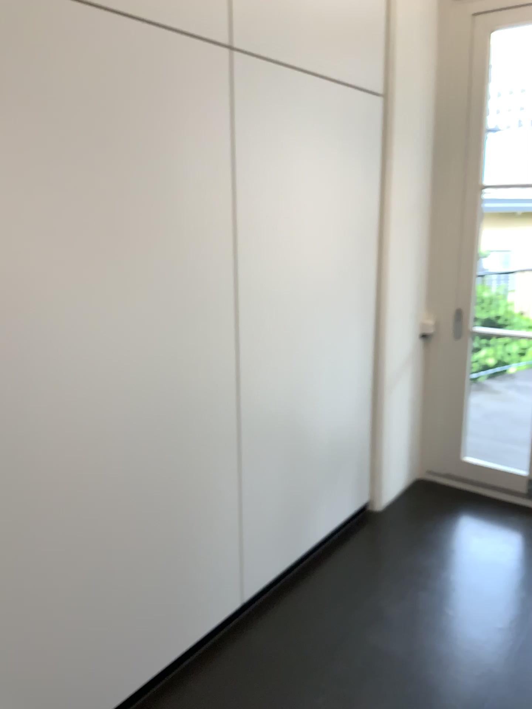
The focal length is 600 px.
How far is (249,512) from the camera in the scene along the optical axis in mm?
2420

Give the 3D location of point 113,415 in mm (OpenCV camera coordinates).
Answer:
(-449, 204, 1775)

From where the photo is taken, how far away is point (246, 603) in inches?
97.7

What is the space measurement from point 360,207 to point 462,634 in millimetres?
1876

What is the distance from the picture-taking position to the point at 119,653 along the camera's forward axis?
191cm

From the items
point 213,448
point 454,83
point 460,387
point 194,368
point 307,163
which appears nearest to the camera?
point 194,368

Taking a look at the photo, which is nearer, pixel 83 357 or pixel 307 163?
pixel 83 357

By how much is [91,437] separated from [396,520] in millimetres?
2041

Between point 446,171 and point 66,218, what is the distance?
2370 mm

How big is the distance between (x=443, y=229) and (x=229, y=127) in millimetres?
1730

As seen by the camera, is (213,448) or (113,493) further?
(213,448)

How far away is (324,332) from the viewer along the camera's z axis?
2.71 metres

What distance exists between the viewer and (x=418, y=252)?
3.38m

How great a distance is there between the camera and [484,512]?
3.30m

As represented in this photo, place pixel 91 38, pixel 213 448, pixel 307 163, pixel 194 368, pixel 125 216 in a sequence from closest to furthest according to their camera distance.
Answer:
pixel 91 38 → pixel 125 216 → pixel 194 368 → pixel 213 448 → pixel 307 163

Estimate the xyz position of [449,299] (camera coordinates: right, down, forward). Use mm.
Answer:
(1044, -270, 3396)

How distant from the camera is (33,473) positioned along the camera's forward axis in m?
1.57

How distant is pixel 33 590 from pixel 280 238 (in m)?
1.48

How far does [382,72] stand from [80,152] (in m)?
1.80

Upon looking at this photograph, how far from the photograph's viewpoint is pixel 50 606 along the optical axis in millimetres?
1669

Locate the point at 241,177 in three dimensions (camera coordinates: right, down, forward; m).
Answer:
(-0.08, -0.60, 2.11)

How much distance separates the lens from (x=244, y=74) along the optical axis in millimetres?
2053

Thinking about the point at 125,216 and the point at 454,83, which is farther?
the point at 454,83
